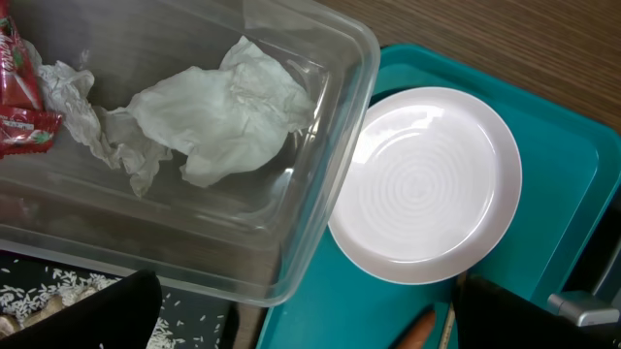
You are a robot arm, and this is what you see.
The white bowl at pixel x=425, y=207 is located 9.7 in from the end effector's fingertips.
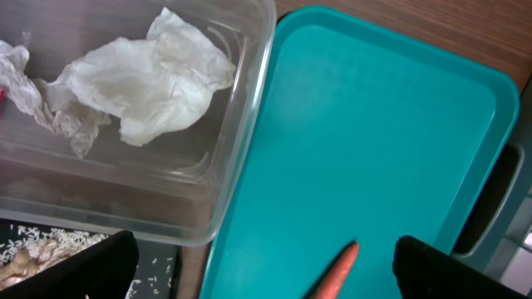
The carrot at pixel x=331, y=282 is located 10.9 in from the end effector's fingertips.
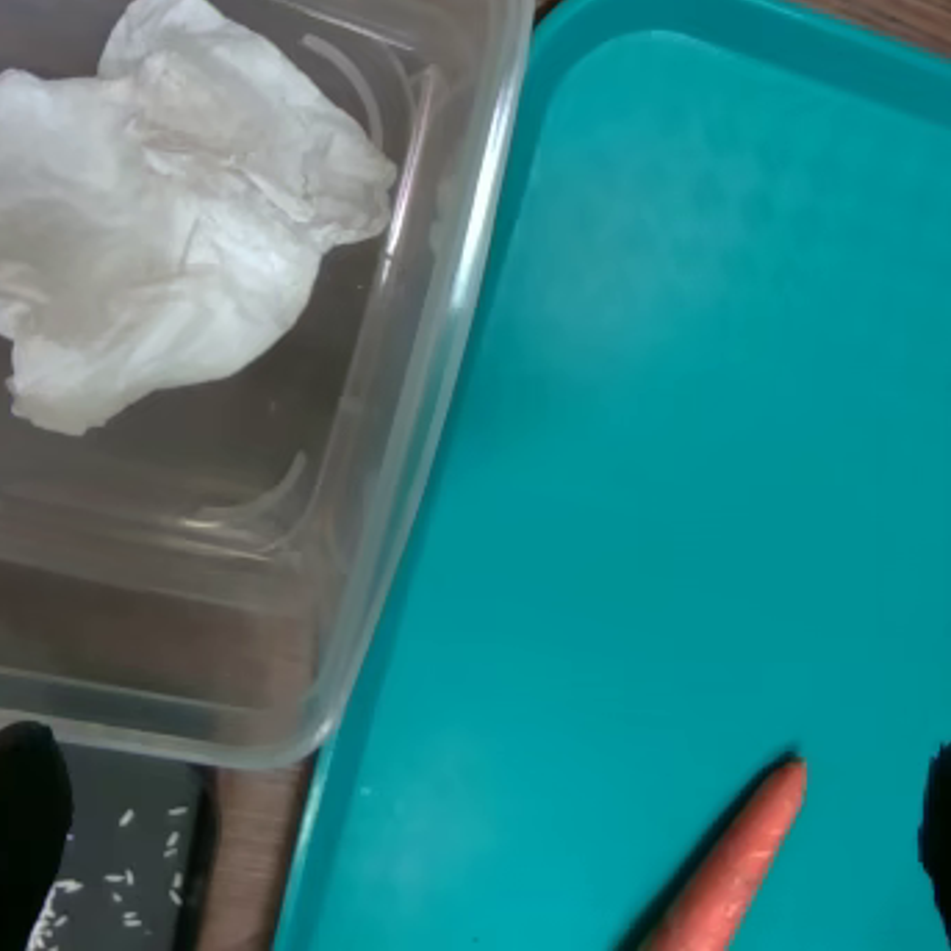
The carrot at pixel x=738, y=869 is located 10.8 in from the end effector's fingertips.
